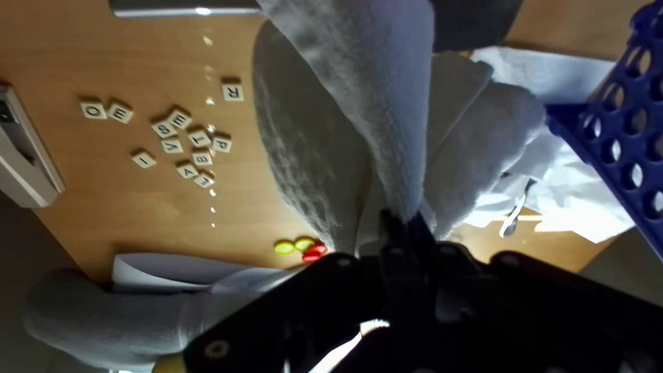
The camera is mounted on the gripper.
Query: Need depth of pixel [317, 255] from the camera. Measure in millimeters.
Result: 615 mm.
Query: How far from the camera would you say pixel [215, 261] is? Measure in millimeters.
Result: 613 mm.
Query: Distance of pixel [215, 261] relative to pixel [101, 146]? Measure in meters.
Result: 0.267 m.
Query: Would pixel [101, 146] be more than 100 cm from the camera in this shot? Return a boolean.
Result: False
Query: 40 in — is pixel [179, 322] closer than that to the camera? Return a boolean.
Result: True
